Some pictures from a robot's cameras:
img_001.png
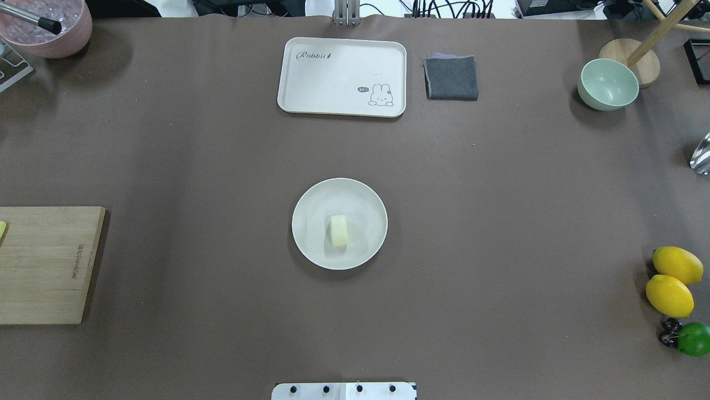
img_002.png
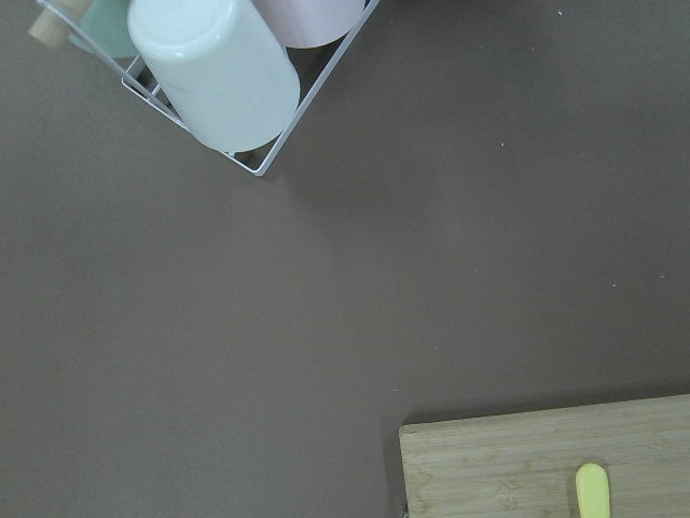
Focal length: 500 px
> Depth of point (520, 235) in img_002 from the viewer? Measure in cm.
around 38.2 cm
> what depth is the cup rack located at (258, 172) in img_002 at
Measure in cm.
around 39.1 cm
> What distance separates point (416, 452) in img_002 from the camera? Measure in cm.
around 36.6 cm
